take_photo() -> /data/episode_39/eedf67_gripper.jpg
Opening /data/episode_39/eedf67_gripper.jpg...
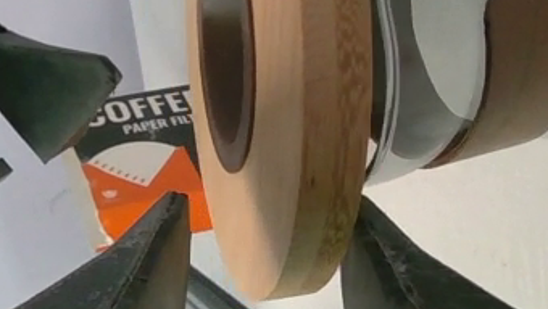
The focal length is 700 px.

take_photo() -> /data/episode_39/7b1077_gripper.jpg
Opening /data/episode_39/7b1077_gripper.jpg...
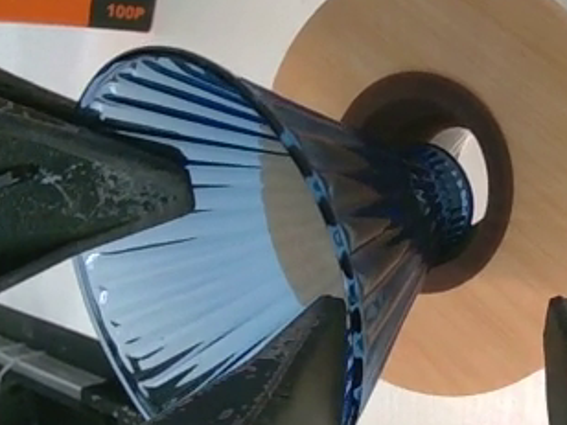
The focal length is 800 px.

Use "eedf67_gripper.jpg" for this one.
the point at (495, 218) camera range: 31.4 cm.
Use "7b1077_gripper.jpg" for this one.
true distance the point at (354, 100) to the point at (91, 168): 7.7 cm.
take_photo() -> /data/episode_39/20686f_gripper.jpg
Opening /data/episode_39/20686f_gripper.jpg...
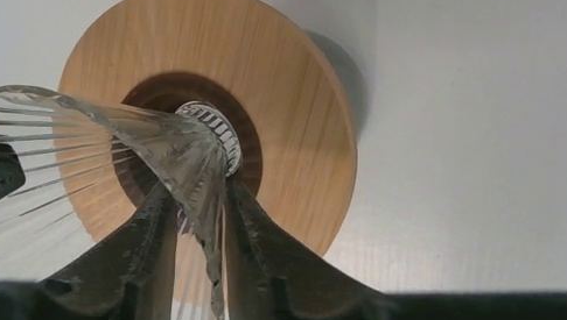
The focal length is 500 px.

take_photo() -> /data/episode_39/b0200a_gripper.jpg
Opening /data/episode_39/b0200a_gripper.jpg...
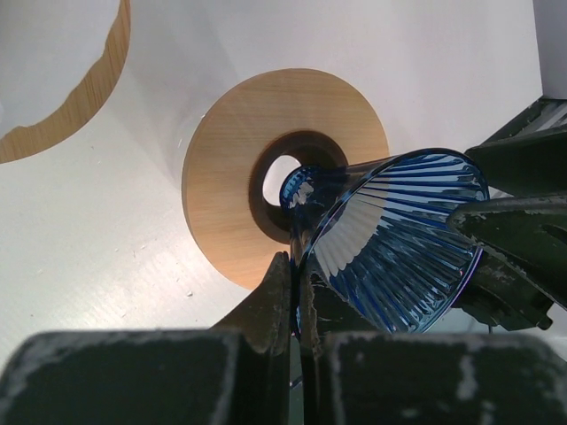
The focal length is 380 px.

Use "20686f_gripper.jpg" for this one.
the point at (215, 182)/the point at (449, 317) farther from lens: The point at (215, 182).
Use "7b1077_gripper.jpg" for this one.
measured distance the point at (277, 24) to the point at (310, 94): 22.0 cm.
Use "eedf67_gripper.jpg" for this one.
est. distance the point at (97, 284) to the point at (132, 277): 0.5 cm.
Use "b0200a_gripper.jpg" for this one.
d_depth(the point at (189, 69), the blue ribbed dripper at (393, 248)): 11.6 cm.
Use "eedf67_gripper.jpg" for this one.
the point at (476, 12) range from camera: 14.6 cm.
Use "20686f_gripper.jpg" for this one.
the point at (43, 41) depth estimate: 35.3 cm.
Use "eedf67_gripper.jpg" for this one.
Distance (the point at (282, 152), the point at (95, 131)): 47.2 cm.
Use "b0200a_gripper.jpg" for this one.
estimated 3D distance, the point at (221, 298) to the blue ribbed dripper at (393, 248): 22.3 cm.
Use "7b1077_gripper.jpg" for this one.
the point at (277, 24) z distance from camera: 44.7 cm.
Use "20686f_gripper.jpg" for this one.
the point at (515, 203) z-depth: 29.0 cm.
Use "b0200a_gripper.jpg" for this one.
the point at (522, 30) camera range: 44.8 cm.
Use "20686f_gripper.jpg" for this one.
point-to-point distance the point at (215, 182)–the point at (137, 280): 8.0 cm.
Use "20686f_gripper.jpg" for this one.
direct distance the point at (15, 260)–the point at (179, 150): 8.2 cm.
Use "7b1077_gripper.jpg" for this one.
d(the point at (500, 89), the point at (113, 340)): 11.4 cm.
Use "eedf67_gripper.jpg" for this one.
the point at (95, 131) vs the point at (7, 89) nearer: The point at (7, 89).
